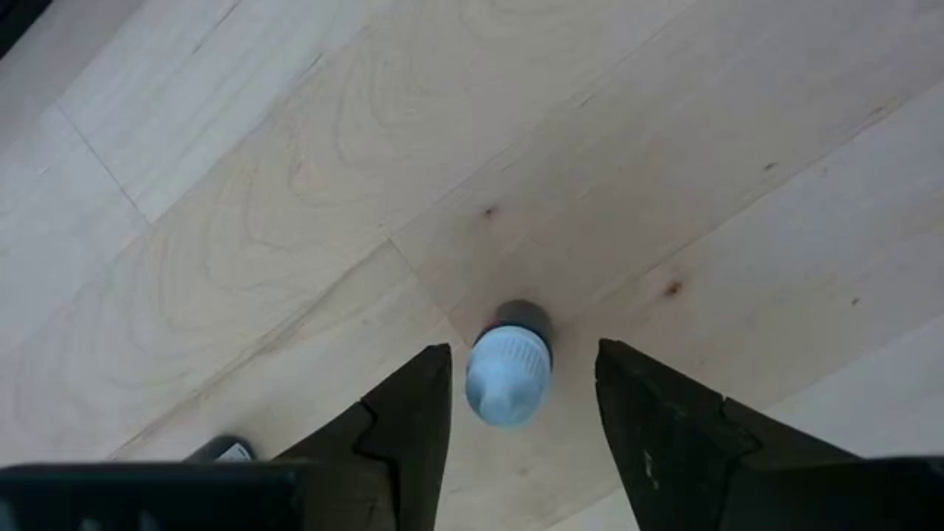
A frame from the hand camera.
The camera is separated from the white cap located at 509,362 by 96 mm.
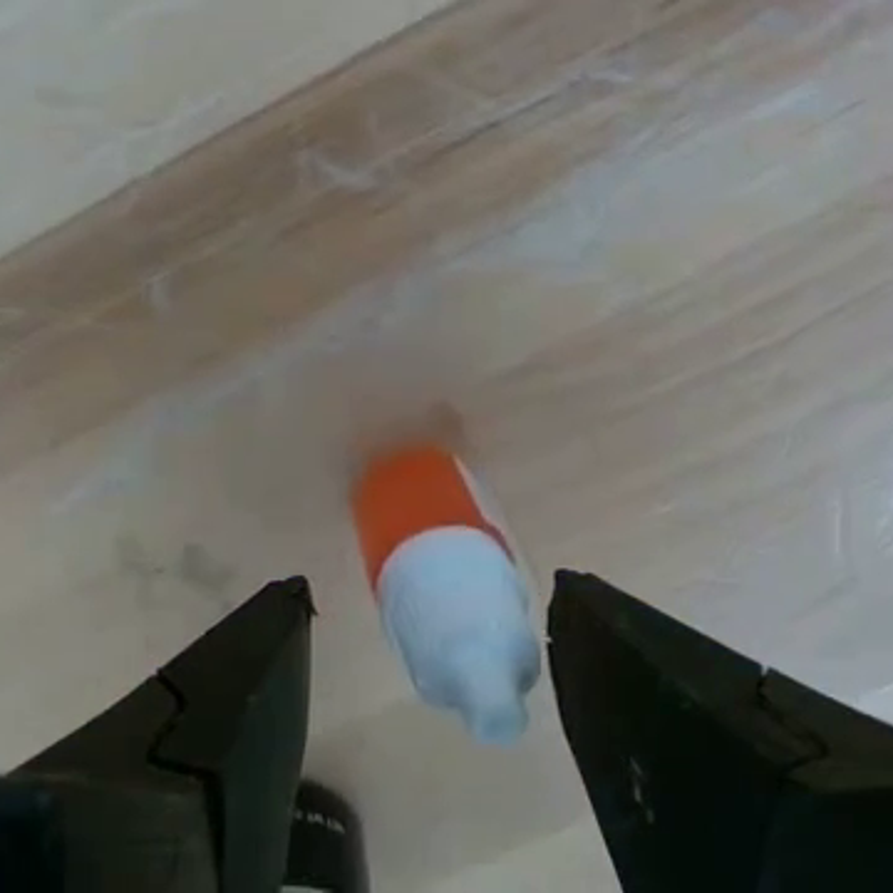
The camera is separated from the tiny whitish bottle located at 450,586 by 96 mm.
